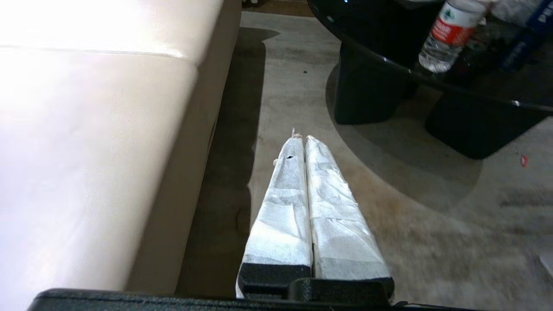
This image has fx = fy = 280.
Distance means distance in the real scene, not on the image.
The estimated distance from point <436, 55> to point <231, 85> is 846 mm.
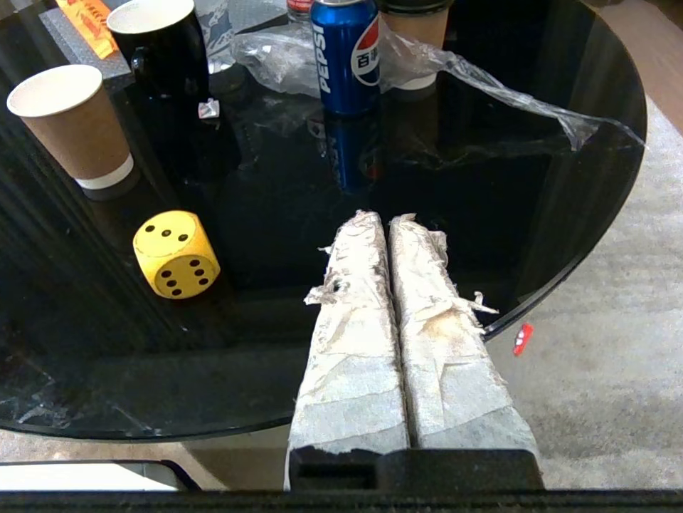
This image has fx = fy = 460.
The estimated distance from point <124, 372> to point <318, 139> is 286 mm.
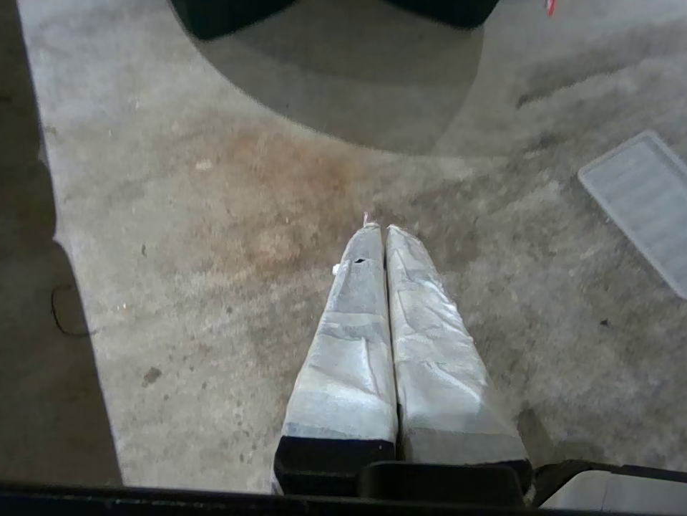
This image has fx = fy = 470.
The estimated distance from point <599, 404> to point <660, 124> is 542 mm.
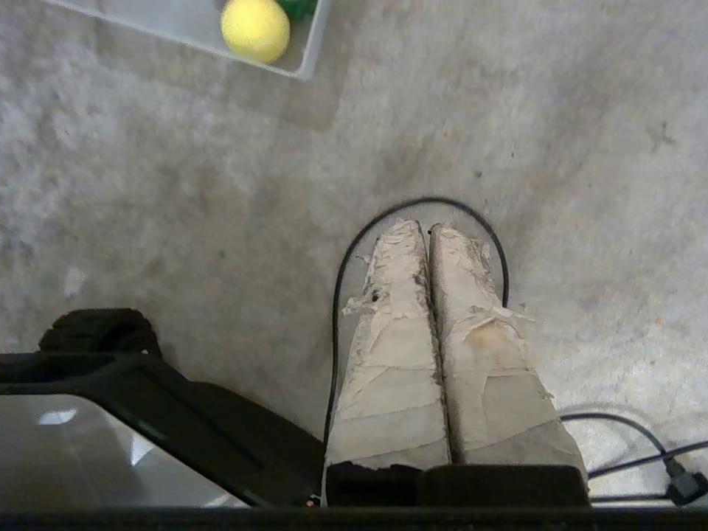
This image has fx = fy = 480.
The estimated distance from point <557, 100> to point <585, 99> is 29 mm.
